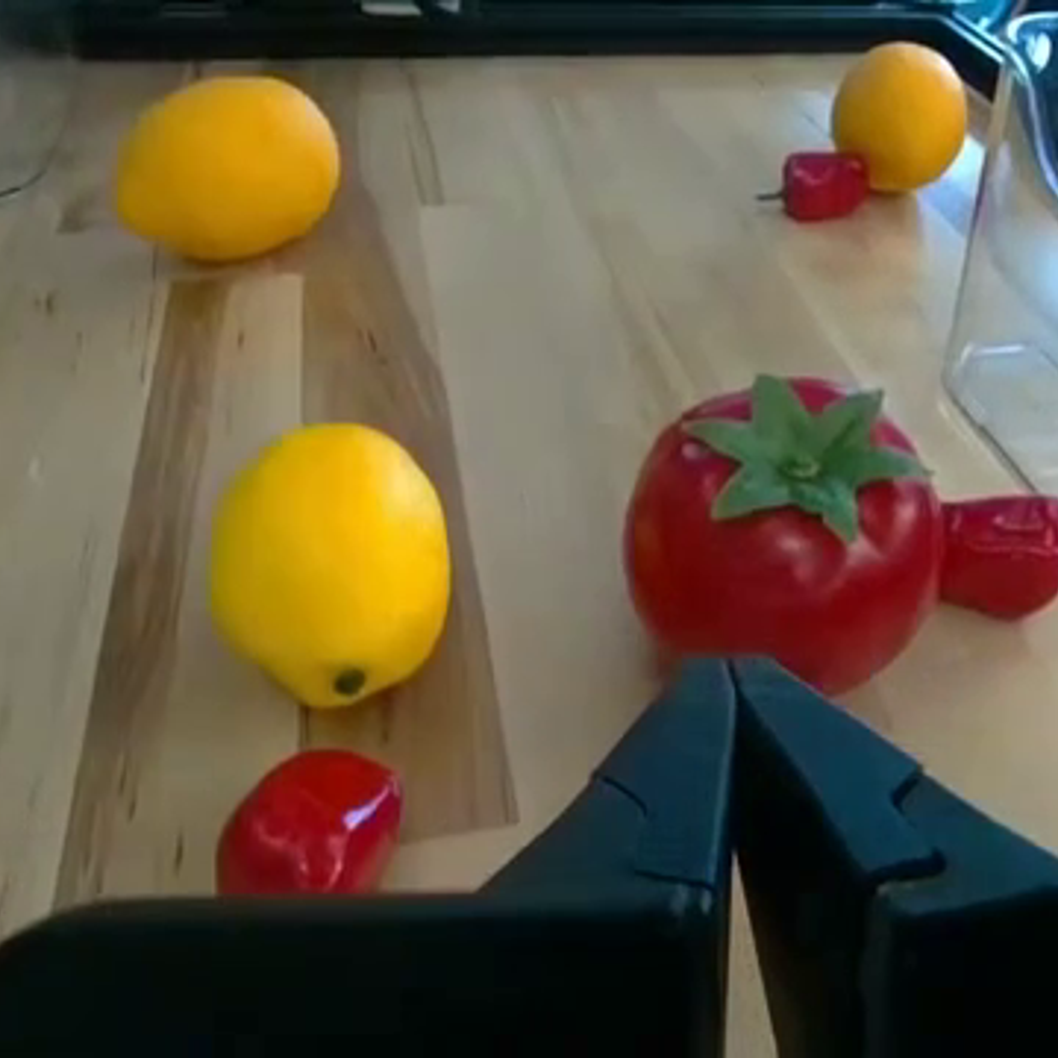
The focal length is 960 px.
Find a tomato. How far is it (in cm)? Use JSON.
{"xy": [783, 530], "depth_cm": 18.3}
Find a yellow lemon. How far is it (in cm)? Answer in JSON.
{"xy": [330, 553], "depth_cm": 19.3}
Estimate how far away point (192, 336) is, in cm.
31.1
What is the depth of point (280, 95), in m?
0.329
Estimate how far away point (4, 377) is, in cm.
28.8
